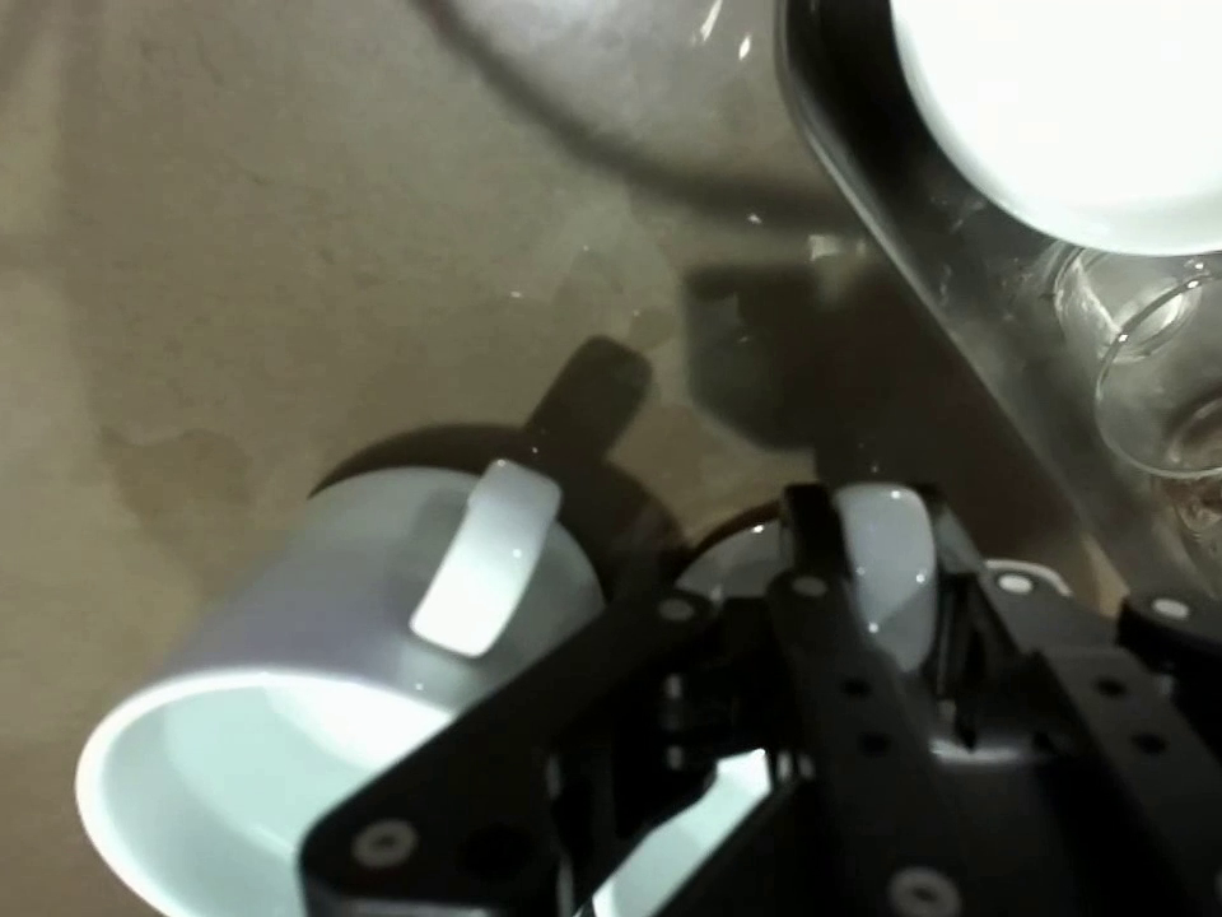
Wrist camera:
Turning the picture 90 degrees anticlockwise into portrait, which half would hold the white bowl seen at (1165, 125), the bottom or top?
top
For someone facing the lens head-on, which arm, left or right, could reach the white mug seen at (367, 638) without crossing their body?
right
